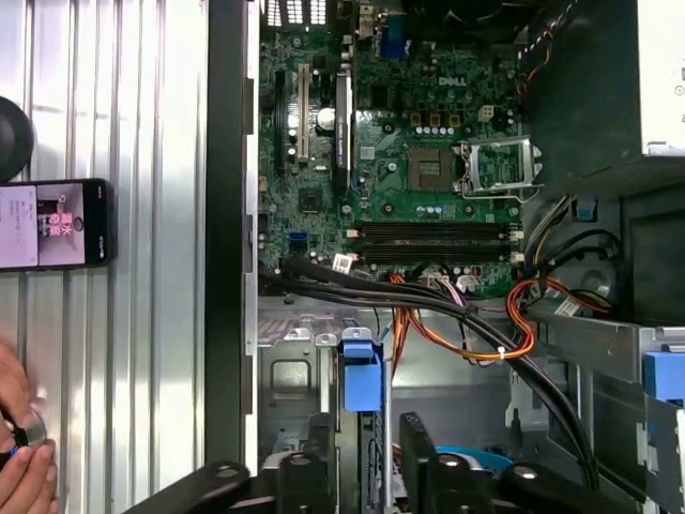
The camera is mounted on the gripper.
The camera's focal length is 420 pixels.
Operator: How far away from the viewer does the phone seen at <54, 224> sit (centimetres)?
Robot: 37.3cm.
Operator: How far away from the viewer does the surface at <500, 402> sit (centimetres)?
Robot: 40.5cm.
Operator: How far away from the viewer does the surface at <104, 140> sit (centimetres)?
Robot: 39.1cm.
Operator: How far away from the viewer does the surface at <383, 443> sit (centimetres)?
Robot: 25.0cm.
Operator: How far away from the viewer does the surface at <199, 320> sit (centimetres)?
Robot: 39.0cm.
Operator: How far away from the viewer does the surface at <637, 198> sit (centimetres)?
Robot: 39.0cm.
